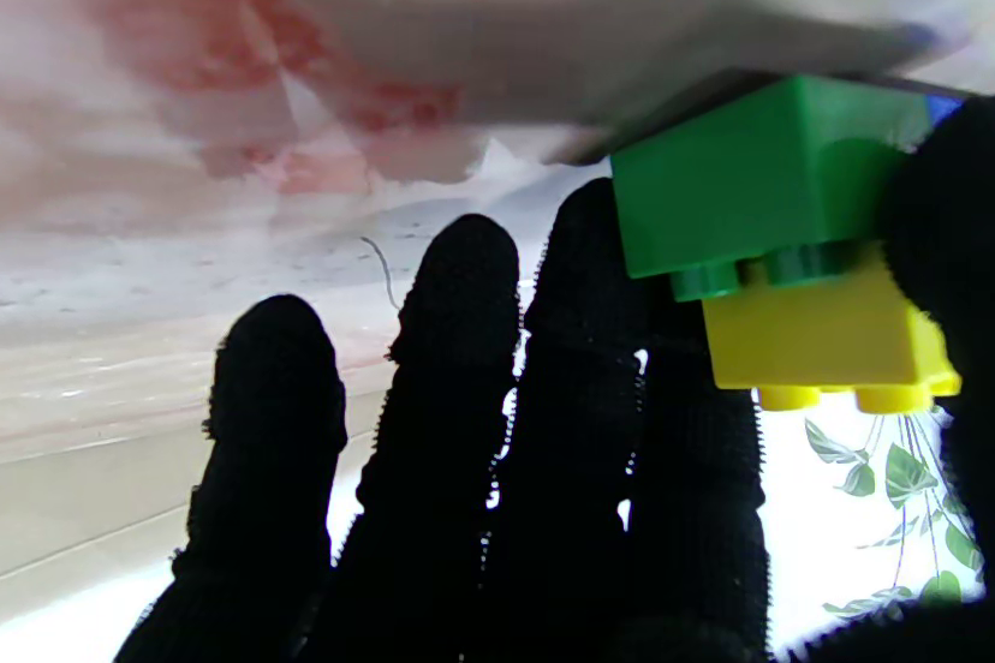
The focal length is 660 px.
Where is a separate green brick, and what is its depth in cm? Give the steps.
Location: (754, 184)
Endpoints: (761, 90), (793, 282)
Apparent span = √((793 − 761)² + (282 − 90)²) = 195 px
Physical span ≈ 2.4 cm
Distance = focal length × physical span ÷ apparent span = 660 × 2.4 ÷ 195 = 8.1 cm
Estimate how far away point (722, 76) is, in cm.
8.1
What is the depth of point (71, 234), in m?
0.085
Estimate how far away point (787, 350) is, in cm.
9.2
